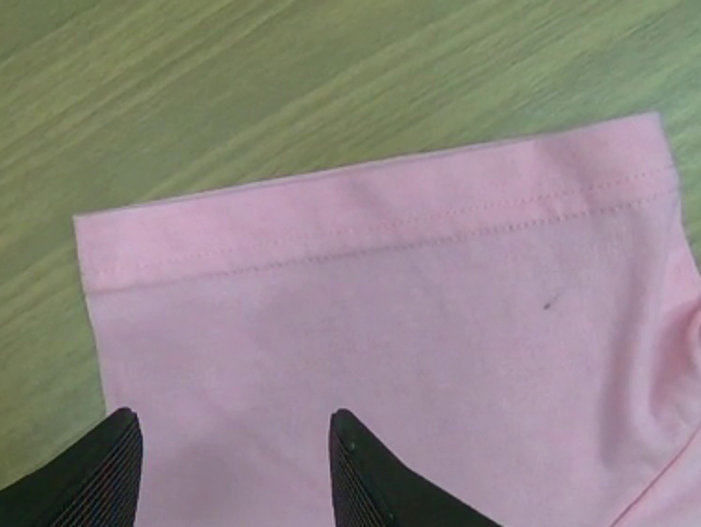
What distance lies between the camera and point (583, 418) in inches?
8.44

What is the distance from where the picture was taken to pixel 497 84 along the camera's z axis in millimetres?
217

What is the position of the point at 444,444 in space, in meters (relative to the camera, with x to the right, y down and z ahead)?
(0.027, 0.053, 0.213)

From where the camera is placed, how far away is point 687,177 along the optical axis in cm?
21.8

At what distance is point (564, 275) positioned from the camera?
8.47 inches

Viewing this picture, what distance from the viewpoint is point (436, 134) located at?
216 mm

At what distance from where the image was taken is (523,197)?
21.6cm

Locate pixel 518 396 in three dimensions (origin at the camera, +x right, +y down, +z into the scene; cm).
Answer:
(4.8, 3.9, 21.4)

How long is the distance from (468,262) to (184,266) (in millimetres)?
82

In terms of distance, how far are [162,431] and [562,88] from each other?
152 millimetres

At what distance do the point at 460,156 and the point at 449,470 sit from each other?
9.0 centimetres

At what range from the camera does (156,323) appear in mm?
211

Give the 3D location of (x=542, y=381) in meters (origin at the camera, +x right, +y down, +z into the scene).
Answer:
(0.055, 0.034, 0.214)

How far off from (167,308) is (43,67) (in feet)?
0.265

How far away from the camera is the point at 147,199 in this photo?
21.2 centimetres

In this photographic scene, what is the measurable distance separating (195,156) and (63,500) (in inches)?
5.48

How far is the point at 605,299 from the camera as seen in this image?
8.46 inches
